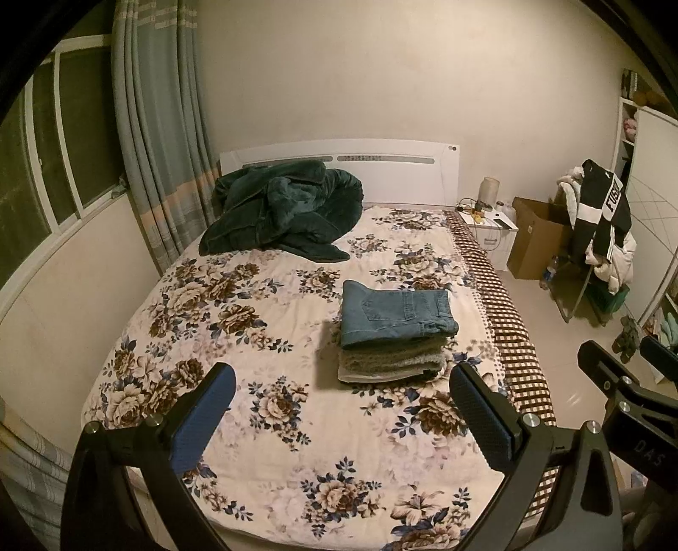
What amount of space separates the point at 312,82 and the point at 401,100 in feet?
2.130

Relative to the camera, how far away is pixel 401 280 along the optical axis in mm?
1150

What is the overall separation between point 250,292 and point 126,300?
84.6cm

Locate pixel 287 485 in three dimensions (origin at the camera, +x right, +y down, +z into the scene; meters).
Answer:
(-0.154, 0.507, 0.541)

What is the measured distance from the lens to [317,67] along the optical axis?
1.355 meters

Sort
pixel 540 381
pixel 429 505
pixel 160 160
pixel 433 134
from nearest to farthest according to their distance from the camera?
pixel 429 505 → pixel 540 381 → pixel 160 160 → pixel 433 134

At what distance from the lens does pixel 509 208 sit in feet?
6.211

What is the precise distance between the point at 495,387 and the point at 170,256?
5.941ft

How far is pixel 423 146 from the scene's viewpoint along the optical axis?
165.9 cm

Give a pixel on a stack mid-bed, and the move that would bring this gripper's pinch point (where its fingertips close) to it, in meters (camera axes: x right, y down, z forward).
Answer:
(254, 424), offset (-0.264, 0.348, 0.527)

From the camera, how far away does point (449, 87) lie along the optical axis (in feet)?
4.574

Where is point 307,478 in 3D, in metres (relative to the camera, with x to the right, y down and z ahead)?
(-0.103, 0.491, 0.561)

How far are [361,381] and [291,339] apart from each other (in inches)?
12.02

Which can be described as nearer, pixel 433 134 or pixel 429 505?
pixel 429 505

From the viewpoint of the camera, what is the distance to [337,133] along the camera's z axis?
1.688 m

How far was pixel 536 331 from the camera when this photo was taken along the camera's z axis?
1.550 metres

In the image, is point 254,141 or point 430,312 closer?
point 430,312

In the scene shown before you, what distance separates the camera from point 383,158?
1.731m
